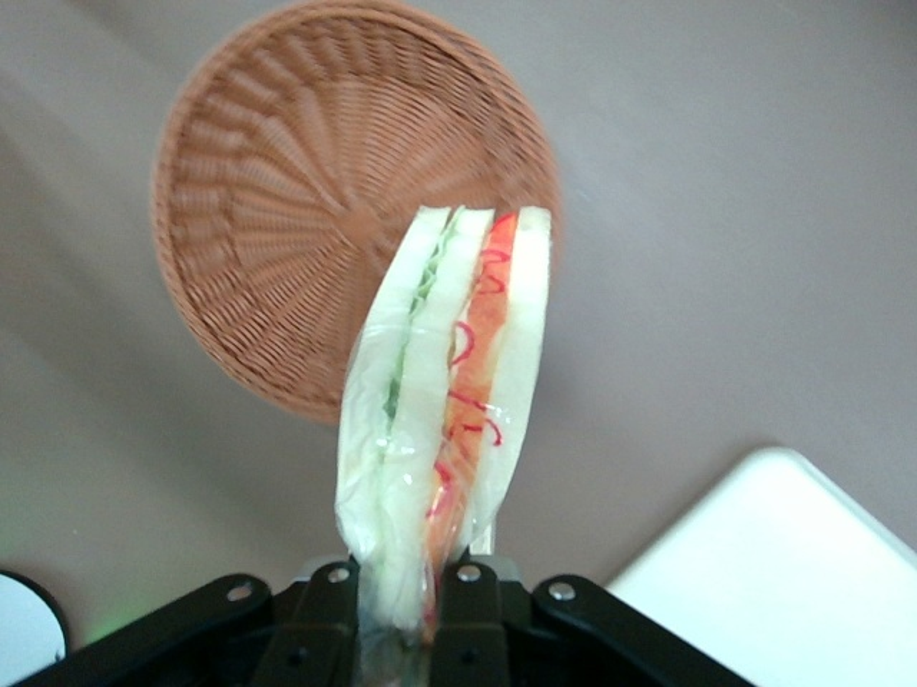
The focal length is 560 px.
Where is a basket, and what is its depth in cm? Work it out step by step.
Location: (341, 115)
Edges: (185, 320), (478, 46)
Apparent size = sqrt((478 - 185)**2 + (320 - 46)**2) = 401 px
Real size ~ 28.5 cm
Distance from the camera = focal length * real size / apparent size = 560 * 28.5 / 401 = 39.8 cm
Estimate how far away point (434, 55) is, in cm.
36.6
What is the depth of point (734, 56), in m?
0.391
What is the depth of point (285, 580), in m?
0.522
